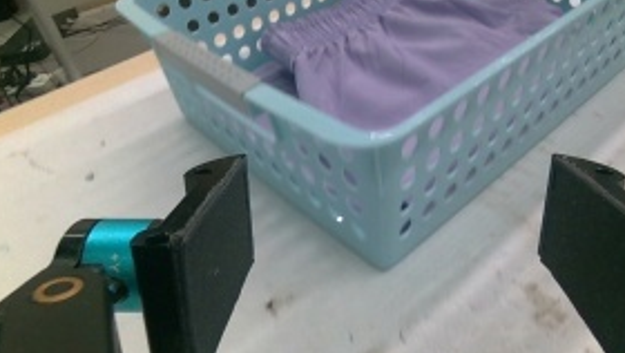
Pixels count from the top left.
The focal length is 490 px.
Of pixel <137, 338> and pixel <112, 50>, the one sitting further away is pixel <112, 50>.
Between pixel <597, 130> and pixel <61, 146>, the greater distance from the camera belongs to pixel <61, 146>.
The estimated depth of pixel <161, 179> from the camera is 29.3 centimeters.
Seen from the camera, pixel <12, 269> lies at a depth of 25.4 centimeters.
Pixel <311, 231> lies at roughly 24.6 centimeters from the camera.
Measured in 3D, the distance from pixel <112, 50> to pixel <597, 130> is 198.5 centimeters.
